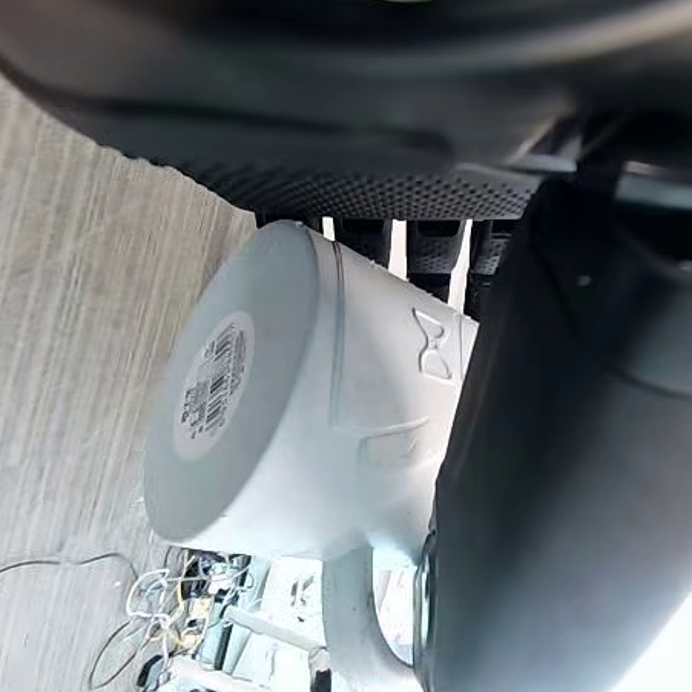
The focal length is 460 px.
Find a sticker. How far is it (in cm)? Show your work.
Pixel: (217, 378)
Endpoints: (182, 456), (246, 313)
Size in pixels = sqrt((246 - 182)^2 + (456 - 313)^2) = 157 px
Real size: about 3.3 cm
Depth = focal length * real size / size in pixels = 460 * 3.3 / 157 = 9.7 cm
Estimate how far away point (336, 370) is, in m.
0.076
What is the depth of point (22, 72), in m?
0.046
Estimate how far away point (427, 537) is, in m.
0.084
